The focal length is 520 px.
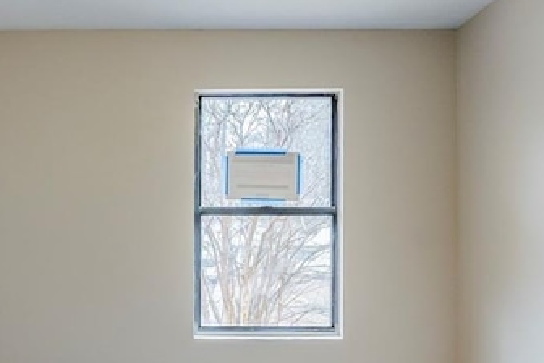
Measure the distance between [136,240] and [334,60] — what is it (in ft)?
5.50

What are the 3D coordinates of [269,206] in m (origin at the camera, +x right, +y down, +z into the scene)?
(-0.03, 0.17, 3.39)

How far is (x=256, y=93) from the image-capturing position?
3409 millimetres

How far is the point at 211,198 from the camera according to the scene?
335 centimetres

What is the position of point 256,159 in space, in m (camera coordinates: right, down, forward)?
(-0.11, -0.13, 3.38)

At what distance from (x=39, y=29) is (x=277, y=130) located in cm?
164

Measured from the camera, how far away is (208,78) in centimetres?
332

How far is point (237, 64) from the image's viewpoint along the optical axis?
335cm

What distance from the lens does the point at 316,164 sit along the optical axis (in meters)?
3.49

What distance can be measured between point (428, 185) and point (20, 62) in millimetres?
2683

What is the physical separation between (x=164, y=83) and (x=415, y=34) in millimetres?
1599

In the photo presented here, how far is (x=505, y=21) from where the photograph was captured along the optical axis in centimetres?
307

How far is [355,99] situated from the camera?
3.45 meters

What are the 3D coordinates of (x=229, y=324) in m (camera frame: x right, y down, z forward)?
(-0.28, 0.93, 3.30)

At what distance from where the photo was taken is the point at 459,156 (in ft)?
11.4

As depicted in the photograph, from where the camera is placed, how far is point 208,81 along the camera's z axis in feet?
10.9

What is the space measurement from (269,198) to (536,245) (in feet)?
4.75

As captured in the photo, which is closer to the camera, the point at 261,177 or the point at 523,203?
the point at 523,203

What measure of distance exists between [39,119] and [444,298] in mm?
2790

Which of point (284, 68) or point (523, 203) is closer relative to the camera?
point (523, 203)
